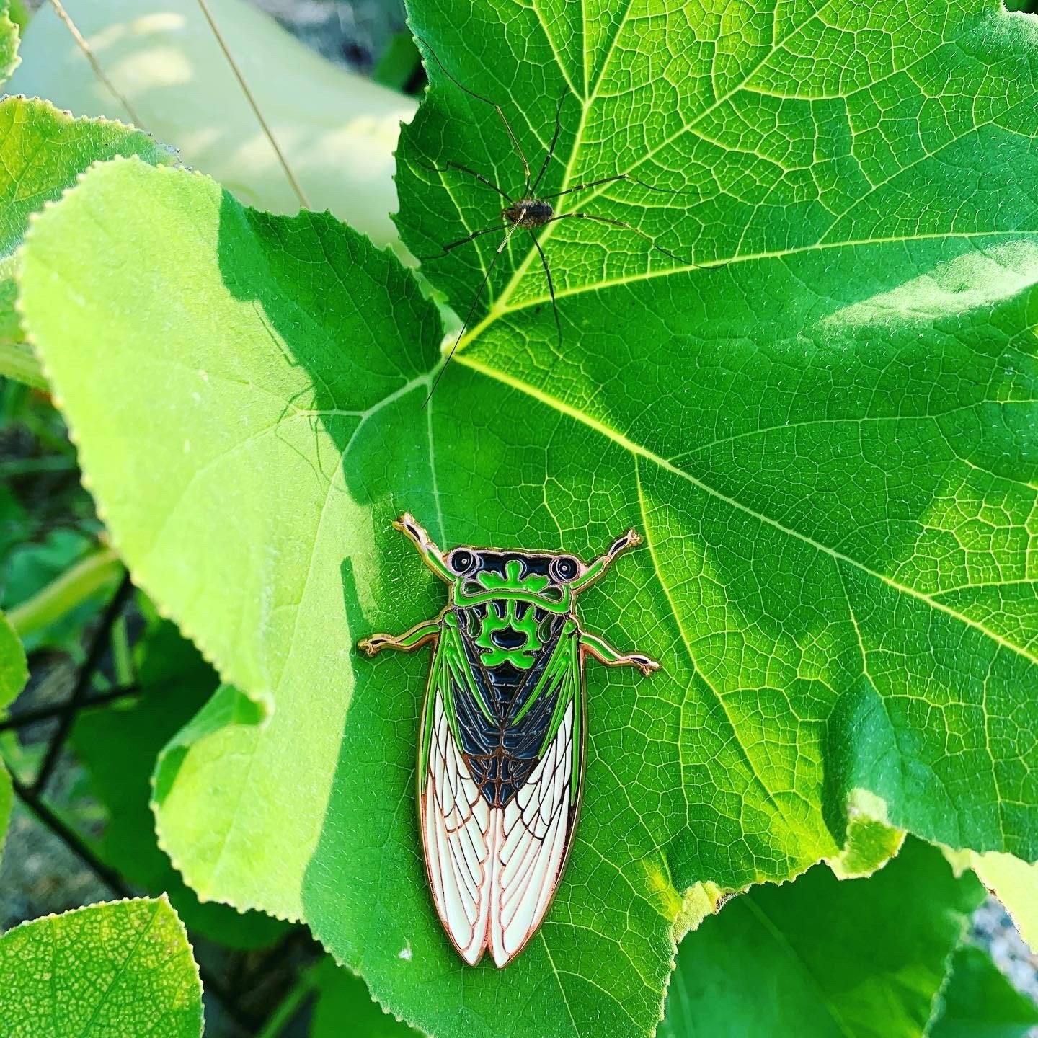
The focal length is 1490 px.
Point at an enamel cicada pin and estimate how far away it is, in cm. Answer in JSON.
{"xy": [502, 733], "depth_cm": 20.8}
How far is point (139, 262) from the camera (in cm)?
18.9
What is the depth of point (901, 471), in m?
0.215
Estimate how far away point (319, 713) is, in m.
0.205
